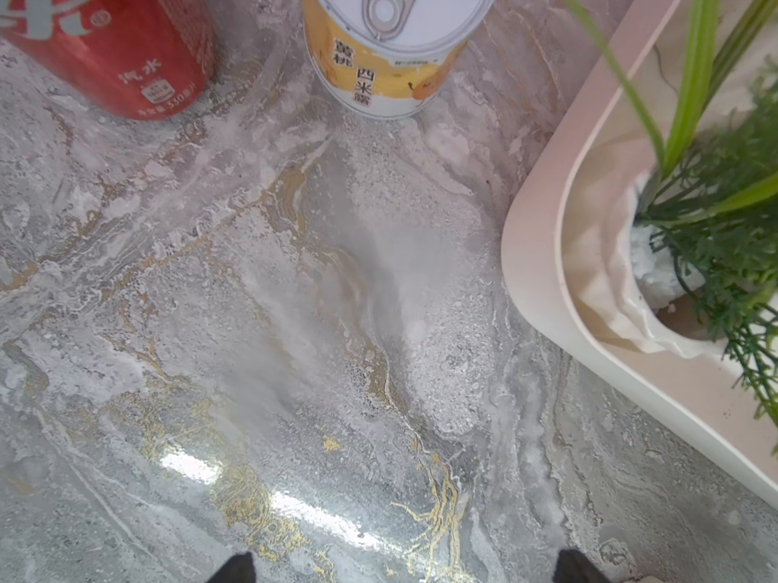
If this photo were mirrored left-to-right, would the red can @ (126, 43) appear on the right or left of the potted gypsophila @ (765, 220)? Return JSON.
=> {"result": "right"}
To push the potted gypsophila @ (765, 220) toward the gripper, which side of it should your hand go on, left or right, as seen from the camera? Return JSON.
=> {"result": "right"}
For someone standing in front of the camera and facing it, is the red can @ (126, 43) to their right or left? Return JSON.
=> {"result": "right"}
